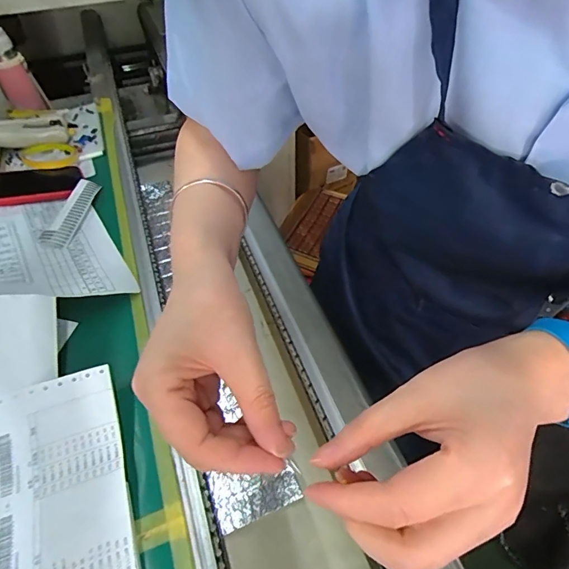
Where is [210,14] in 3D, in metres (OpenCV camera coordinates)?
(-0.040, -0.146, 0.225)

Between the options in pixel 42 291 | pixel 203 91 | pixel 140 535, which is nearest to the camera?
pixel 203 91

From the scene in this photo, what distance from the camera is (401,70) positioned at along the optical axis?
0.659 feet

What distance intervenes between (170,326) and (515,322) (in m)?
0.270

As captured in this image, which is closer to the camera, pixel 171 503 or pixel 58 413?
pixel 171 503

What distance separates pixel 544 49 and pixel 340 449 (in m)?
0.183

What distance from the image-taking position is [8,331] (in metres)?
0.421

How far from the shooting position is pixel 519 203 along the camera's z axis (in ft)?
0.666

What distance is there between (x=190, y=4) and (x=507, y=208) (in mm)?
205

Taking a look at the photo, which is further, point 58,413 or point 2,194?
point 2,194

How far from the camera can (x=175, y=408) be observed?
18.7 centimetres

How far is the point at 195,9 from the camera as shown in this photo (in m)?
0.231

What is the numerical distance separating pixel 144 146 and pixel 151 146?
0.014 m

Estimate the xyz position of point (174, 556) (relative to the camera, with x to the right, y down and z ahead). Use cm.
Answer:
(-8.4, 20.8, 31.7)

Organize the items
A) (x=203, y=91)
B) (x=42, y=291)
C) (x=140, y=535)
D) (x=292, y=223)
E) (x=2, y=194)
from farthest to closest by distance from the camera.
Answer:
(x=292, y=223) > (x=2, y=194) > (x=42, y=291) > (x=140, y=535) > (x=203, y=91)

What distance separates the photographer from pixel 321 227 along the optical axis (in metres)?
0.993

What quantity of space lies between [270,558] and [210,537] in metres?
0.115

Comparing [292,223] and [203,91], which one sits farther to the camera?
[292,223]

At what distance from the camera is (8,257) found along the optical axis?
0.514 metres

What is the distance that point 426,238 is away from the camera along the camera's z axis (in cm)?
29.6

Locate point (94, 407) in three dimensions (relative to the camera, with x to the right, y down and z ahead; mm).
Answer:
(-176, 115, 385)

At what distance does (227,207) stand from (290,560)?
356mm

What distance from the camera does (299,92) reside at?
24.4cm
